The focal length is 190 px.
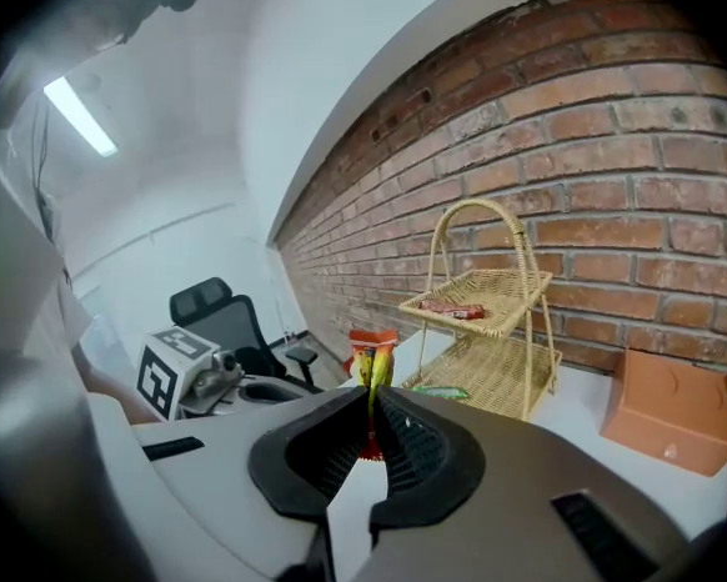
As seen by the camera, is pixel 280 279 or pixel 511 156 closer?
pixel 511 156

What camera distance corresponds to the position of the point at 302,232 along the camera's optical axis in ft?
4.318

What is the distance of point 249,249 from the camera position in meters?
2.401

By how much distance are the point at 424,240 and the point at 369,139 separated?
362 mm

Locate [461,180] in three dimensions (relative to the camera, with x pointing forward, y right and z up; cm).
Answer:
(33.9, 20.5, 23.5)

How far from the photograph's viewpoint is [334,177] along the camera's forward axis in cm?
72.7

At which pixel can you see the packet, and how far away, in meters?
[372,354], 0.128 meters

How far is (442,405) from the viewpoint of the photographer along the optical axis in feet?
0.246

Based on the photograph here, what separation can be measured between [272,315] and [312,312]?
0.996 m

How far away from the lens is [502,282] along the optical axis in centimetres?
28.4

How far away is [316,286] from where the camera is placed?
4.957 feet

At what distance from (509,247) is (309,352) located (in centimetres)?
92.8

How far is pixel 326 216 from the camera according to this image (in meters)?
0.912

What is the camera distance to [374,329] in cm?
91.7

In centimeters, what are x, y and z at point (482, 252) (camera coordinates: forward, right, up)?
(36.3, 25.7, 8.4)

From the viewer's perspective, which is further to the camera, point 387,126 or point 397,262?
point 397,262

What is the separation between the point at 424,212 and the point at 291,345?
2.732 m
